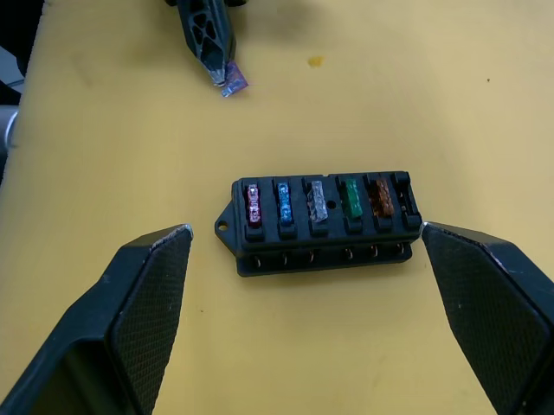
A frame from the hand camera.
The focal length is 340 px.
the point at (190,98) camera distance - 8.2 in
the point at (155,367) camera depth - 2.9 in
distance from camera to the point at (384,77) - 9.3 in
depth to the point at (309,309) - 6.6 in
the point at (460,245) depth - 3.2 in
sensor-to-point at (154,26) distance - 8.9 in
